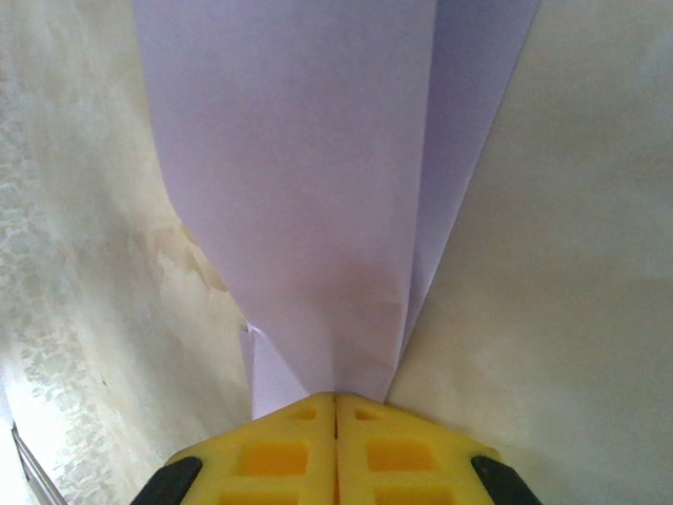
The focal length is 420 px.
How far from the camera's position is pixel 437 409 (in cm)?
7.6

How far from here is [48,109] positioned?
169mm

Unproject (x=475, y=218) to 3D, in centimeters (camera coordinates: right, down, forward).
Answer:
(2.1, -0.6, 6.2)

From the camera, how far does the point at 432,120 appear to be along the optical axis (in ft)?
0.20

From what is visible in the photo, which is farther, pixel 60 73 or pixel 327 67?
pixel 60 73

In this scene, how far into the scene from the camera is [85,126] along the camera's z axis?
0.15 m

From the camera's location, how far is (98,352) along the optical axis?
207 mm

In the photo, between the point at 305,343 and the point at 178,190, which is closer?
the point at 305,343

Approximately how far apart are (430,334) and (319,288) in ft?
0.09

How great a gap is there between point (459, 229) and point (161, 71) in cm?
8.9

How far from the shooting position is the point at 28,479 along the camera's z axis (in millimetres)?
537

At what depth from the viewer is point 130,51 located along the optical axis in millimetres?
115

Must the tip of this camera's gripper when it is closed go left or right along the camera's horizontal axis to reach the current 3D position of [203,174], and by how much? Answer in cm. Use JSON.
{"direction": "left", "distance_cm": 3.5}

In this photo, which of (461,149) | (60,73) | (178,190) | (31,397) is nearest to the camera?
(461,149)

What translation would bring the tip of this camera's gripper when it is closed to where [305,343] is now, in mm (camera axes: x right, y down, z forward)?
(-8, -15, 2)

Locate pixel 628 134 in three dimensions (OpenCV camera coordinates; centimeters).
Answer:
(3.4, -1.4, 4.8)

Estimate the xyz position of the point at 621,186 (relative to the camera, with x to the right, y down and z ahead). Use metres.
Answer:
(0.034, -0.008, 0.049)

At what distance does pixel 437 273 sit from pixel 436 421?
2.9cm

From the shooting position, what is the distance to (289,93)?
7.8 centimetres

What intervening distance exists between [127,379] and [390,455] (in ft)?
0.52

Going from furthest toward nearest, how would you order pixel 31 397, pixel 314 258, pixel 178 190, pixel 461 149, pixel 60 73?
pixel 31 397
pixel 60 73
pixel 178 190
pixel 314 258
pixel 461 149

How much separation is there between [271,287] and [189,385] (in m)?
0.07

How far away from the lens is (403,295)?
0.07m

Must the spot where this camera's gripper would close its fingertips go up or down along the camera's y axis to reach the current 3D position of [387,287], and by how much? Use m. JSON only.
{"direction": "up", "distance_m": 0.030}

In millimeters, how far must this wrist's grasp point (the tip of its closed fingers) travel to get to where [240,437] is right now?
29

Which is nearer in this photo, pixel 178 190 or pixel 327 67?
pixel 327 67

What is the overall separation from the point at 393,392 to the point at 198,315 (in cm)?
7.1
